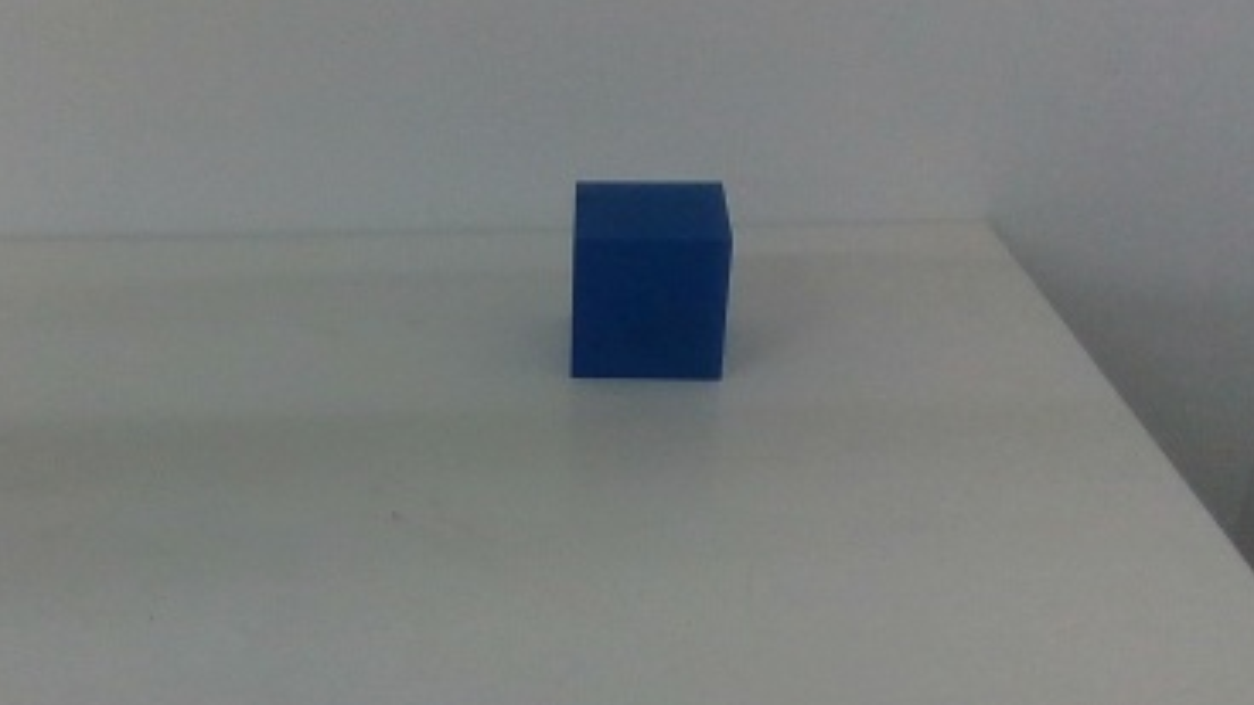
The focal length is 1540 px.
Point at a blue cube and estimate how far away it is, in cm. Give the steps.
Pixel: (652, 229)
Edge pixels: (648, 375), (654, 184)
Span in the image = √((654 - 648)² + (375 - 184)²) = 191 px
Actual span ≈ 6.7 cm
Depth = focal length × actual span / span in the image = 1540 × 6.7 / 191 = 54.0 cm
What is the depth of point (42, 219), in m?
0.648
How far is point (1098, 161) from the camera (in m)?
0.620
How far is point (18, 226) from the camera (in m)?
0.649
